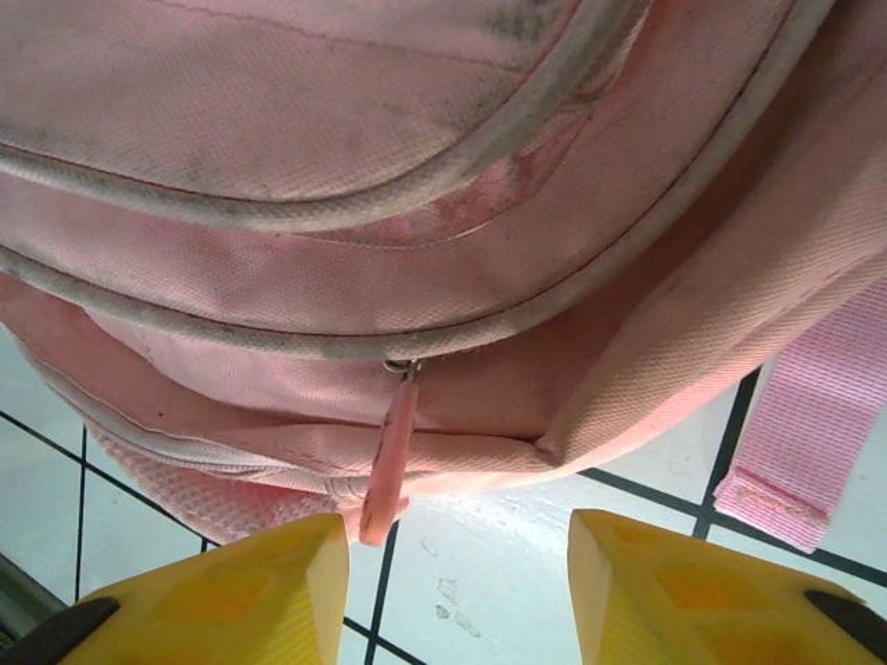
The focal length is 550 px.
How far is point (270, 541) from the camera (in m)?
0.079
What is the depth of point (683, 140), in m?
0.091
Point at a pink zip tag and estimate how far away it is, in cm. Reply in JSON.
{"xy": [394, 450], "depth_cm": 10.4}
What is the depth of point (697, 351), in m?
0.096
